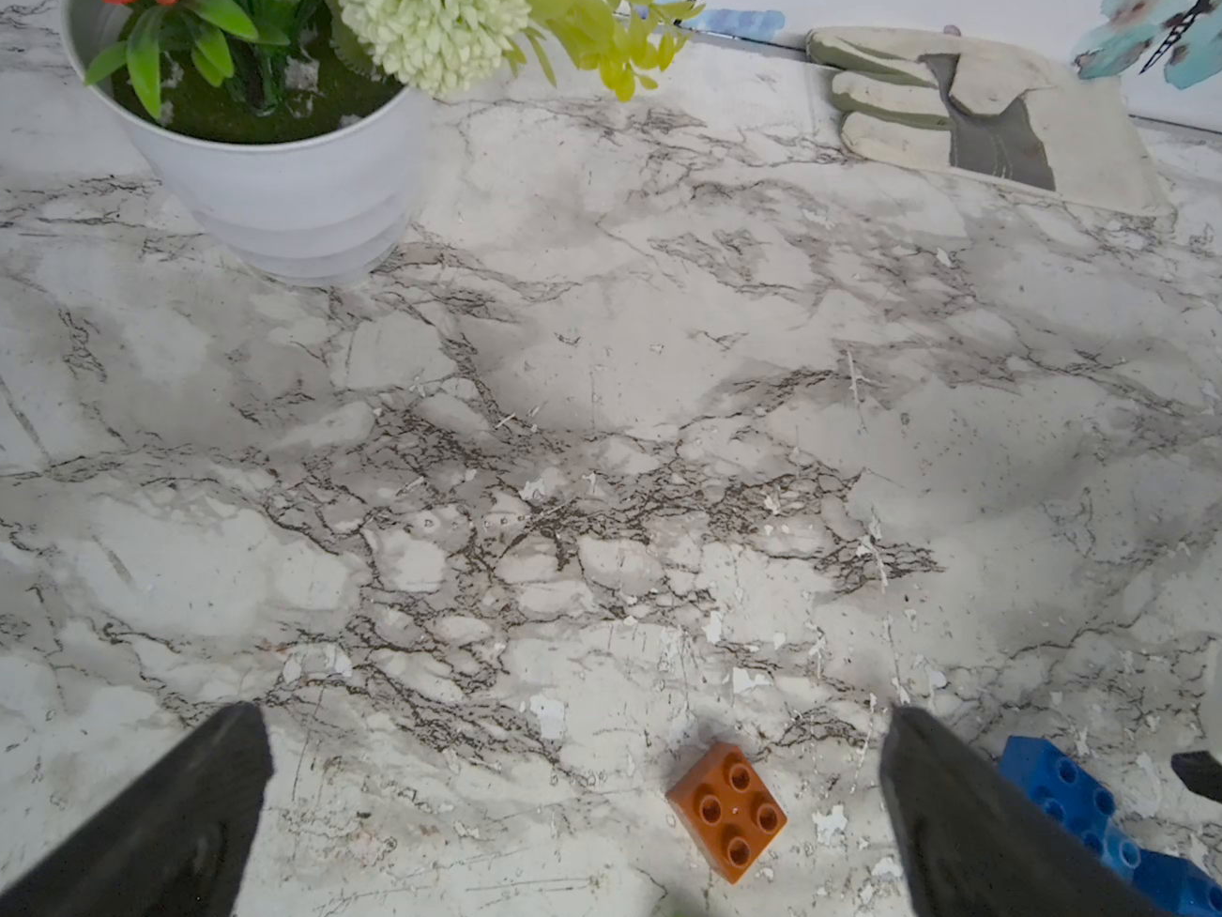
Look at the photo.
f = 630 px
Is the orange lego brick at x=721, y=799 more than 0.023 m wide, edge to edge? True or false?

true

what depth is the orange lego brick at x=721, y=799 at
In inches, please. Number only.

9.5

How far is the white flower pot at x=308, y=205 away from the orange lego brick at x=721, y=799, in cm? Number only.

26.5

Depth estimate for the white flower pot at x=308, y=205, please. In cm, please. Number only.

24.0

